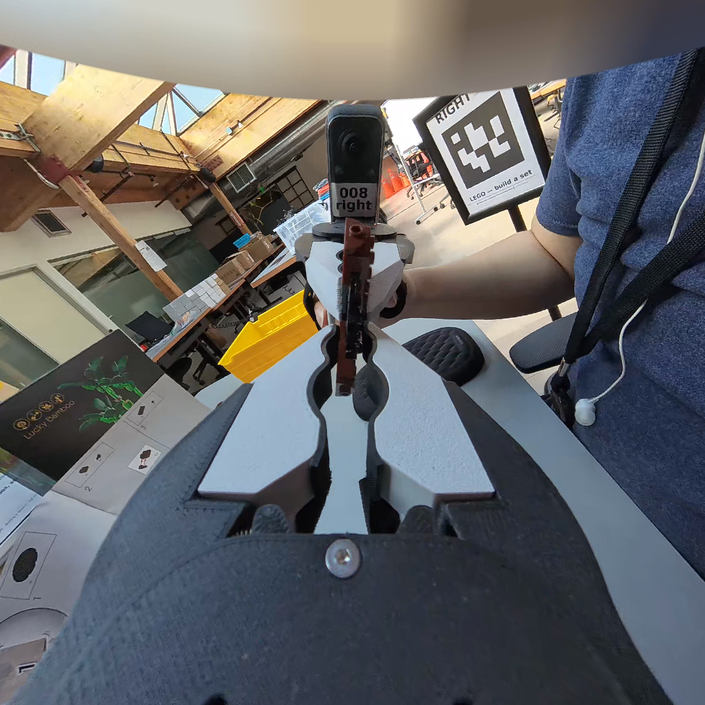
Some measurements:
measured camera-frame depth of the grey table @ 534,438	0.262 m
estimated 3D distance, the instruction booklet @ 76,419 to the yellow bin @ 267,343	0.305 m
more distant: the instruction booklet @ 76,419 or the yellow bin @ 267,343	the yellow bin
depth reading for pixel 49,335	3.990 m
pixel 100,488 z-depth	0.347 m
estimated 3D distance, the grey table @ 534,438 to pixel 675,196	0.192 m
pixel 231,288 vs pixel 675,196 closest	pixel 675,196
